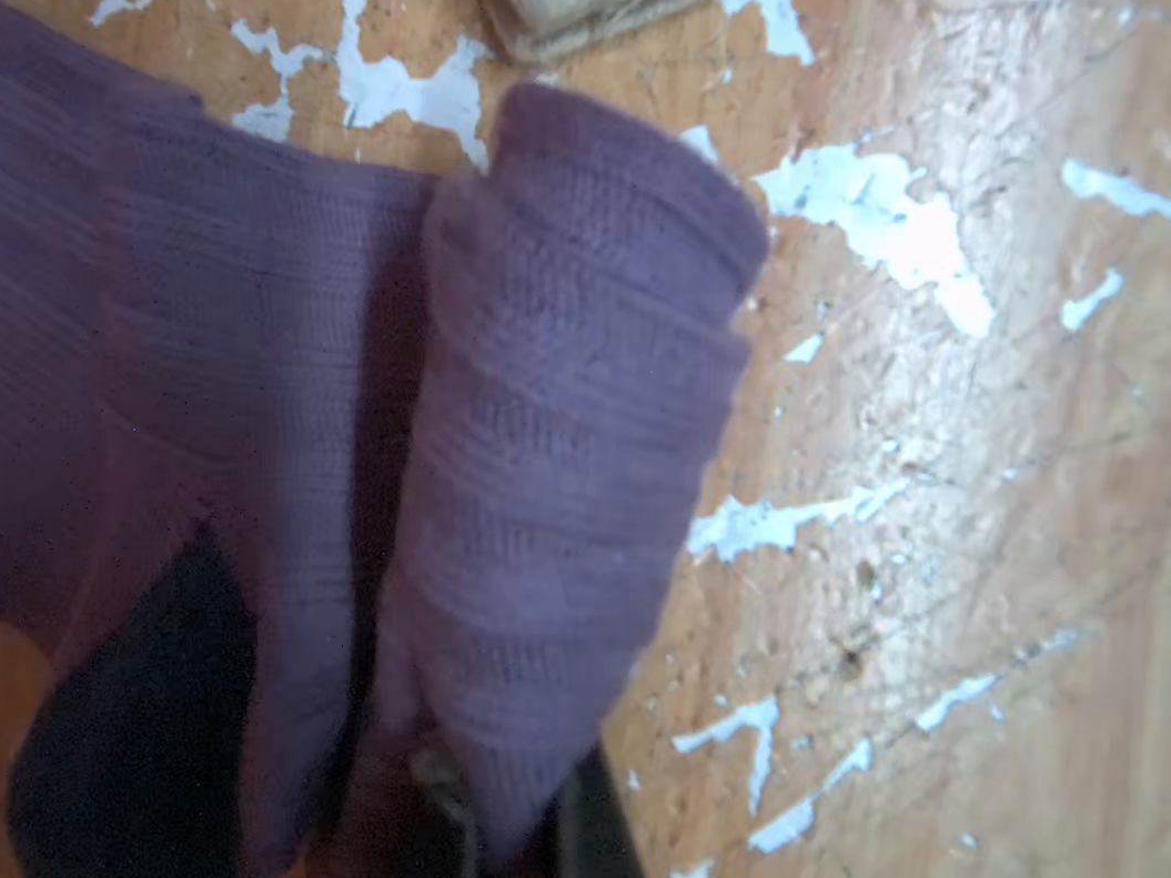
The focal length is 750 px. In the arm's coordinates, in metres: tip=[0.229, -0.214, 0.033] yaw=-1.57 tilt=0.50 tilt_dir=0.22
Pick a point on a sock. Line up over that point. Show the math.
Sock: at (594, 256)
Going straight down, the gripper lands at: (514, 681)
Error right in the picture ≈ 0.013 m
Error up in the picture ≈ 0.057 m
Picture right, in the arm's axes = (cos(yaw), sin(yaw)) = (cos(-1.57), sin(-1.57)) = (0.001, -1.000)
Picture up, in the arm's axes = (-sin(yaw), cos(yaw)) = (1.000, 0.001)
Move = error right · picture right + error up · picture up = 0.013 · (0.001, -1.000) + 0.057 · (1.000, 0.001) = (0.057, -0.013) m
Goal = tip + move = (0.229, -0.214) + (0.057, -0.013) = (0.286, -0.227) m
Distance to move = √(0.057² + (-0.013)²) = 0.058 m
Lined up before moving (within 0.02 m)? 0.058 ≥ 0.02, so no
